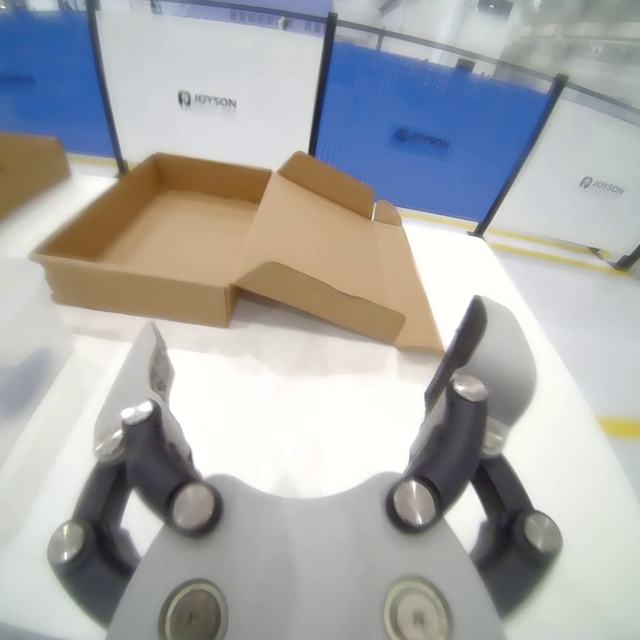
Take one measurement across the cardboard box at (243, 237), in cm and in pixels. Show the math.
Physical size ≈ 48.9 cm
Edge pixels: (78, 217), (412, 258)
Size in pixels = sqrt((412 - 78)^2 + (258 - 217)^2) = 337 px
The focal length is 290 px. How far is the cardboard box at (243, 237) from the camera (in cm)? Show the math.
Distance from the camera = focal length * physical size / size in pixels = 290 * 48.9 / 337 = 42.1 cm
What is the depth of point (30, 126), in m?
2.144
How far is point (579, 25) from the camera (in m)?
1.544
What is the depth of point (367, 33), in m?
1.663
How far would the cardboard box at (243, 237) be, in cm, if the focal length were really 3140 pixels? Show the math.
Distance from the camera = focal length * physical size / size in pixels = 3140 * 48.9 / 337 = 455.6 cm
